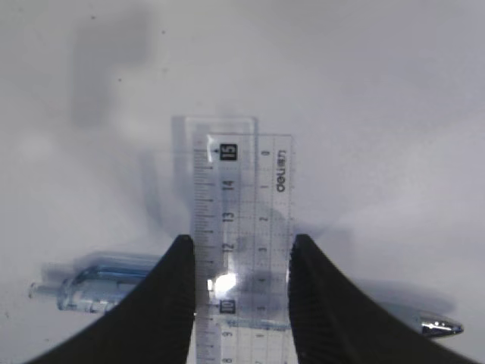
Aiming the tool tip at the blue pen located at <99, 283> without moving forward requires 5.1 cm to the left and 2.2 cm down.
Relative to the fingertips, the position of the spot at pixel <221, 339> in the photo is lower.
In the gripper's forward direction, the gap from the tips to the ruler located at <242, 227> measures 0.6 cm.
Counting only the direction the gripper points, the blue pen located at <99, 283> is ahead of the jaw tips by 0.8 cm.
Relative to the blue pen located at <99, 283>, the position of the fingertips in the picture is higher.
